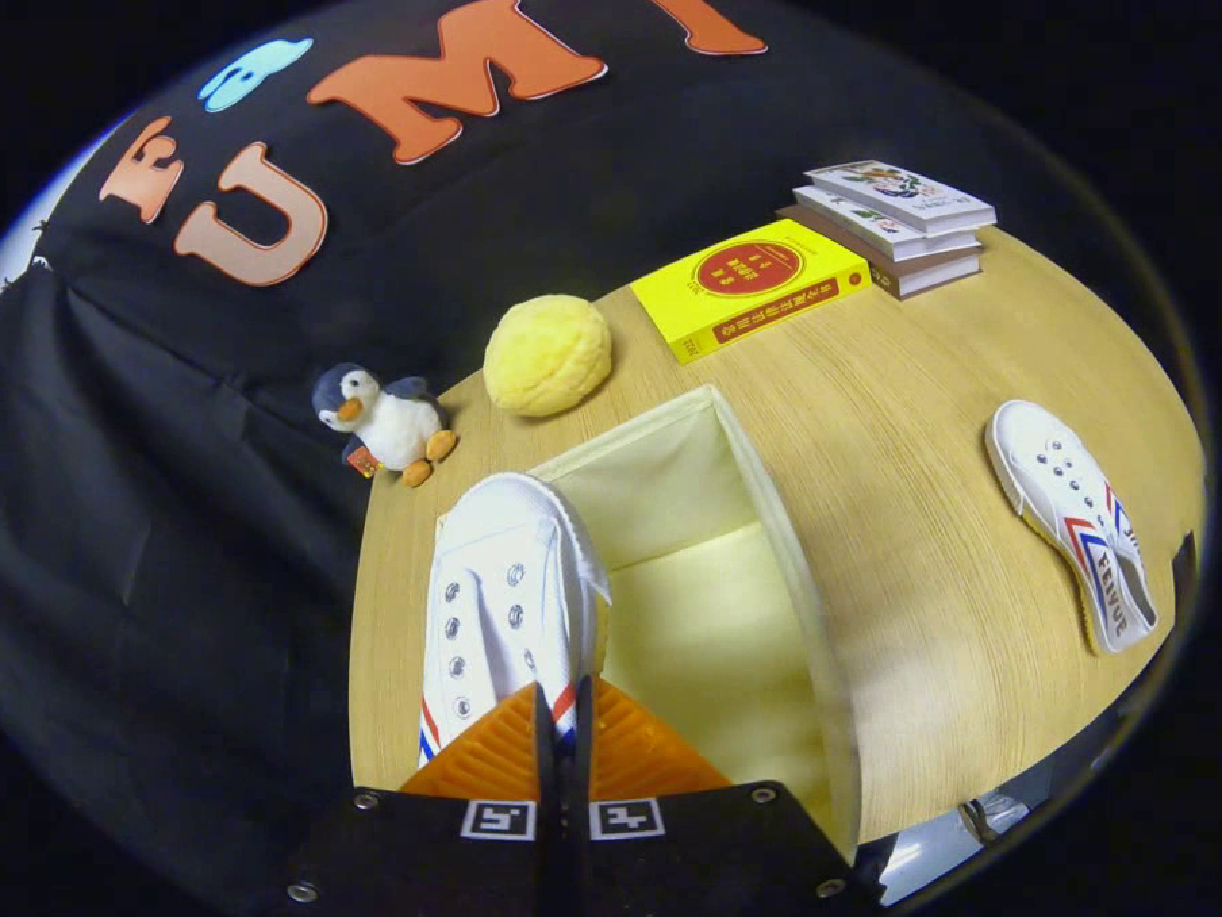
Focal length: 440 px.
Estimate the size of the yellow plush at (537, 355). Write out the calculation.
Actual span ~ 14.1 cm
Edges: (485, 355), (610, 355)
Apparent span = 610 - 485 = 125 px
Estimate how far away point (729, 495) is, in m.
0.28
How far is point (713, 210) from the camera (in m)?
0.55
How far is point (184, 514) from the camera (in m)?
0.71
